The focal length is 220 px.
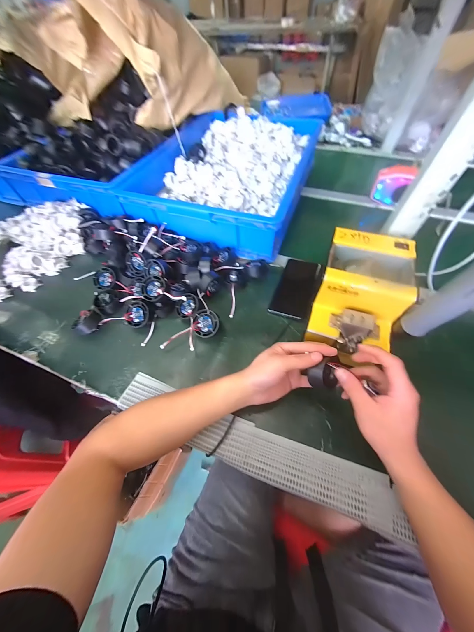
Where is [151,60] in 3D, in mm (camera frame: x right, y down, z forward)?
(-212, -631, 542)

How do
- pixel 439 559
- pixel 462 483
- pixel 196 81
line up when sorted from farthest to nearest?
pixel 196 81
pixel 462 483
pixel 439 559

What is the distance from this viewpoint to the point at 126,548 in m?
0.806

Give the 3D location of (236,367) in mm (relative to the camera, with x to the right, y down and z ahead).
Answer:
(-1, 94, 402)

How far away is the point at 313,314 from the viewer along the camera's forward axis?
1.199ft

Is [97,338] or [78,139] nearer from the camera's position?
[97,338]

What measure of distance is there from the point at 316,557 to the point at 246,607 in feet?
0.563

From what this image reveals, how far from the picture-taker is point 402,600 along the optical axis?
354mm

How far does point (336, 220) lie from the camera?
1198mm

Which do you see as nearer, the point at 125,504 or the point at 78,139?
the point at 78,139

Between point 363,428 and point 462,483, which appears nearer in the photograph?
point 363,428

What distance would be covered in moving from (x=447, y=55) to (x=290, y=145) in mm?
488

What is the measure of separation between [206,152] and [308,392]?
0.790 meters

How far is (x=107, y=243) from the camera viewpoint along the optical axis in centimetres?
55.0

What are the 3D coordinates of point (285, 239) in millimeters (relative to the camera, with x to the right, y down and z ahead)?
(299, -469, 1343)

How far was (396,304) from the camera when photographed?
0.315 metres

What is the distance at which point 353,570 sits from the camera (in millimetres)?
392

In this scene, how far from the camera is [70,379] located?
0.396 metres

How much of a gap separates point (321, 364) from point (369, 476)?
17.3 centimetres

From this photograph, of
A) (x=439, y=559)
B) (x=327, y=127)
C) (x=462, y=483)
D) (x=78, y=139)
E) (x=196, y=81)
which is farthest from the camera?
(x=327, y=127)

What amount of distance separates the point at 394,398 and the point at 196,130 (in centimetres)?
99.2

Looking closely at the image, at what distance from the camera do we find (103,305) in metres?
0.471

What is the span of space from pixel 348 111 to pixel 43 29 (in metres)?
1.103
